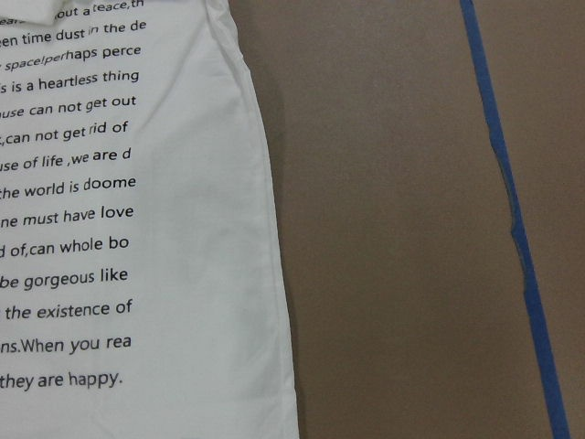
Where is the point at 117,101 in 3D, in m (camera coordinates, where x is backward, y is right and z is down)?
(-0.322, -0.134, -0.089)

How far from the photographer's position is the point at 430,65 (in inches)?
12.46

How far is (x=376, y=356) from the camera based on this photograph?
267mm

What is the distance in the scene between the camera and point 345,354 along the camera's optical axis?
0.268 meters

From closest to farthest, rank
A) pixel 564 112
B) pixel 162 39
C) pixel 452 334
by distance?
pixel 452 334 → pixel 564 112 → pixel 162 39

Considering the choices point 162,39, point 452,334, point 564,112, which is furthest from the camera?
point 162,39

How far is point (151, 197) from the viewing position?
301 millimetres

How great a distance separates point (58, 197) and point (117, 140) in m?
0.059

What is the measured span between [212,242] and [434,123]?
0.587 feet

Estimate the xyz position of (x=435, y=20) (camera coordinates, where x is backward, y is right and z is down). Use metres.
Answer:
(-0.326, 0.110, -0.153)

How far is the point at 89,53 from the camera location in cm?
33.3

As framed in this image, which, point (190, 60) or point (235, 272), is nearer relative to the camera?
point (235, 272)

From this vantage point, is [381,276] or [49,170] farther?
[49,170]

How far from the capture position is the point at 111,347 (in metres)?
0.276

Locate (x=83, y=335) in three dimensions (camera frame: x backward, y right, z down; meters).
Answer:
(-0.279, -0.139, 0.077)

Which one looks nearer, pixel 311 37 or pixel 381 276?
pixel 381 276

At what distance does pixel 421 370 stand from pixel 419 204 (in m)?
0.108

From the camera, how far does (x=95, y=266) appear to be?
0.290 metres

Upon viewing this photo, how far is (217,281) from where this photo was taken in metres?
0.283

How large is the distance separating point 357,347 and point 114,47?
0.292 metres

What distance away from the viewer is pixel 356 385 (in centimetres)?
26.3

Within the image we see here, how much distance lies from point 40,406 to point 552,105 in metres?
0.402

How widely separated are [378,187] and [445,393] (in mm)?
138
